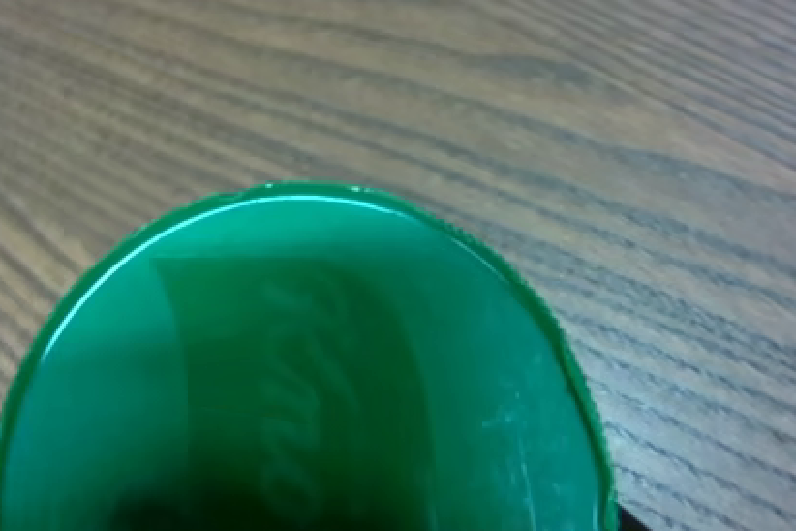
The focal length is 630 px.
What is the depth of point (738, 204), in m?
0.16
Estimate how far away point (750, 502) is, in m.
0.14
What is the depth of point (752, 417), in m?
0.14
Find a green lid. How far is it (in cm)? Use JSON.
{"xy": [301, 425], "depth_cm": 6.9}
